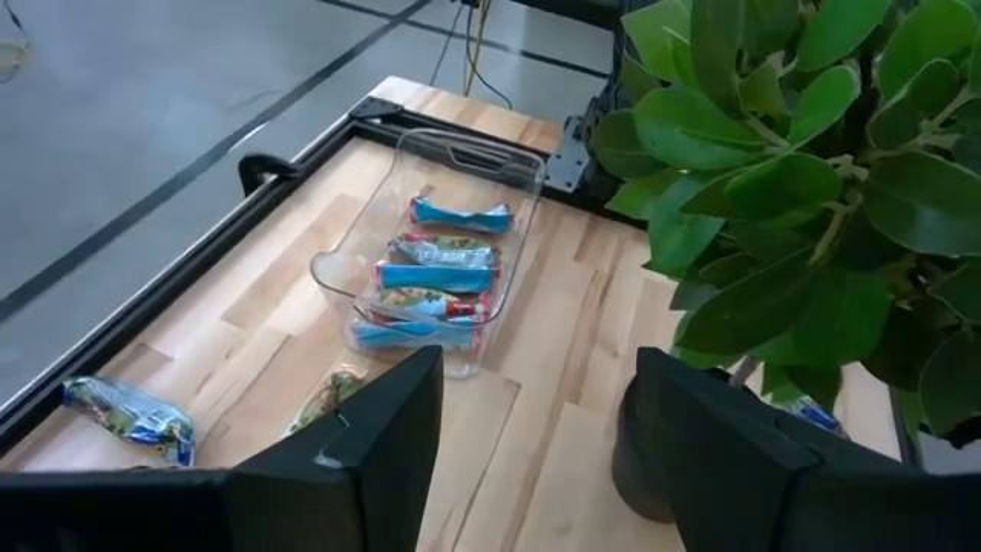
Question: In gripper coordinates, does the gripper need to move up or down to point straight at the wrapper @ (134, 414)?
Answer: Down

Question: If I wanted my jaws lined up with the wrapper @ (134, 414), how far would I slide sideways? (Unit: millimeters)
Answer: Left: 309 millimeters

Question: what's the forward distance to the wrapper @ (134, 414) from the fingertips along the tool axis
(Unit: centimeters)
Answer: Approx. 24.6 centimeters

